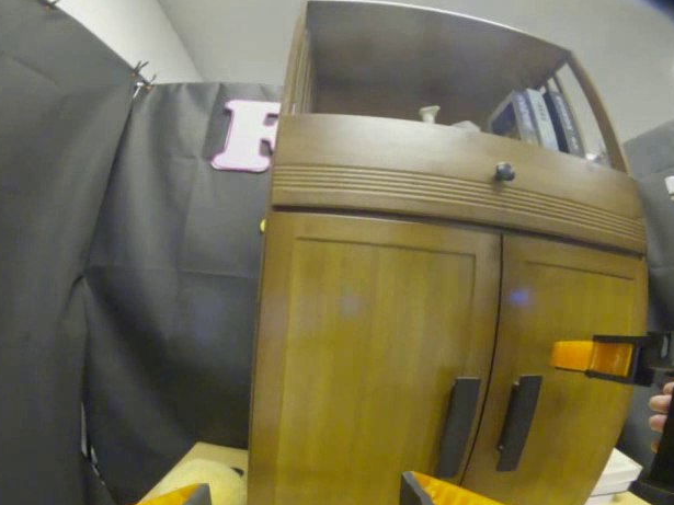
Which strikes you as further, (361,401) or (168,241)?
(168,241)

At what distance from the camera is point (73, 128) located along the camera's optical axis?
851 millimetres

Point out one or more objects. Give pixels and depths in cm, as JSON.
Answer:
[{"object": "shoe cabinet", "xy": [442, 370], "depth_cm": 35.5}]

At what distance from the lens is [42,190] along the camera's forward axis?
735mm

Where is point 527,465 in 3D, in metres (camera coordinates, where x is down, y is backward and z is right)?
(0.302, -0.336, 0.271)

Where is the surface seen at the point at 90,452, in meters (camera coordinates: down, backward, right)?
(0.728, -0.767, -0.823)

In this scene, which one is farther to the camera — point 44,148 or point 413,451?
point 44,148

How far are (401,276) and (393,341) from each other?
0.08m

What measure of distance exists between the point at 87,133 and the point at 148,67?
2.017 feet

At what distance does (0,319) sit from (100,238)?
1.515ft

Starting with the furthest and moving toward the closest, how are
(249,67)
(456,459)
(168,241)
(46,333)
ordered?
(249,67)
(168,241)
(46,333)
(456,459)

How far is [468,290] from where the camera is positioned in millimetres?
372

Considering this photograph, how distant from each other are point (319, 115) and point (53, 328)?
3.029 ft

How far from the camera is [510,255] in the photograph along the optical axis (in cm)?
38.2

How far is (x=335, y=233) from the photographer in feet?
1.24

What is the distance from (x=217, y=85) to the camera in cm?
119.8

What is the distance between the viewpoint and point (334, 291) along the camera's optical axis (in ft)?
1.20

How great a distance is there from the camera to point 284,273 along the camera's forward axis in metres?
0.37
